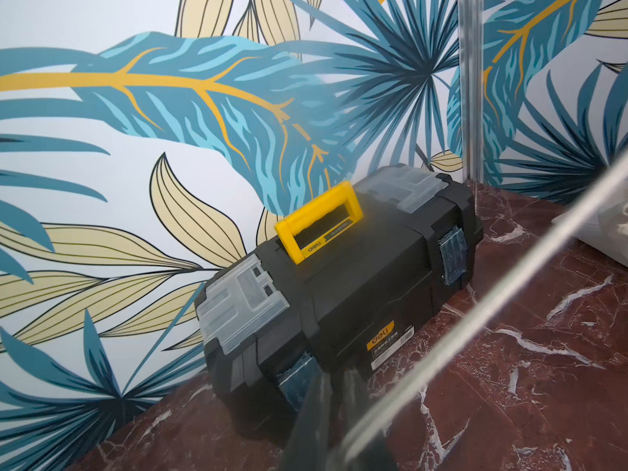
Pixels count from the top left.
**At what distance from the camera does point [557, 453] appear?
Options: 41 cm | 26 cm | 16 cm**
26 cm

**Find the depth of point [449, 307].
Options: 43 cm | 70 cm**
43 cm

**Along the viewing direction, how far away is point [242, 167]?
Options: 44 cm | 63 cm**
44 cm

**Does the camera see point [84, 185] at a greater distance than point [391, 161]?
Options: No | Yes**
No

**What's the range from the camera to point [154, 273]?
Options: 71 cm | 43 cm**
43 cm

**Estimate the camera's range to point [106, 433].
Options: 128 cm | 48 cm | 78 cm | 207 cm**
48 cm

